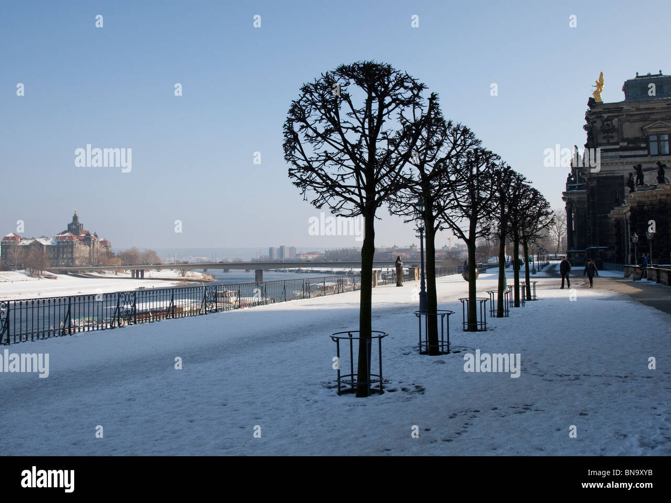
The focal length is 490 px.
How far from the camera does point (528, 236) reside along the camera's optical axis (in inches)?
815

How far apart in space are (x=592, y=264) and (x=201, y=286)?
928 inches

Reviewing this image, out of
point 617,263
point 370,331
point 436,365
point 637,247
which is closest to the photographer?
point 370,331

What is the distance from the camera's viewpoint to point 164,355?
1189 cm

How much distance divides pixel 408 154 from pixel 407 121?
1.03 meters

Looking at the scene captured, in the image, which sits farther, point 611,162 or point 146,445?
point 611,162

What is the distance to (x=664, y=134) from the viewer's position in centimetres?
5290

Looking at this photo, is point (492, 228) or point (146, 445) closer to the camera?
point (146, 445)

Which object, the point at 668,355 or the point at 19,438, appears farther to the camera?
the point at 668,355

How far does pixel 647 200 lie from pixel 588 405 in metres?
39.2

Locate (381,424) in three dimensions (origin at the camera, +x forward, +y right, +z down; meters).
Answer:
(6.12, 0.57, 2.16)

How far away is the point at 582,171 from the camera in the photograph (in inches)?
2320

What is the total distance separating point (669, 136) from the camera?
52805 millimetres

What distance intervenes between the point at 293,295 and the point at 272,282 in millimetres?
4422

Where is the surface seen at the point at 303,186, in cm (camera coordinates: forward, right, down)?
(785, -51, -104)

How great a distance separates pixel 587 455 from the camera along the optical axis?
4892 millimetres

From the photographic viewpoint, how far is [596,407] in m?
6.53

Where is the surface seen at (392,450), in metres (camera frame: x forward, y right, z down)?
(5.17, 0.60, 2.10)

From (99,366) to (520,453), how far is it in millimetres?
9013

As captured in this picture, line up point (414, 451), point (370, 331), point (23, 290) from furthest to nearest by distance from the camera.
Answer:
point (23, 290), point (370, 331), point (414, 451)

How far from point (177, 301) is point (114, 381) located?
31.5 m

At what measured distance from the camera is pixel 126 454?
17.2 ft

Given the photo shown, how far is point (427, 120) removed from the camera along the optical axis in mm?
7988
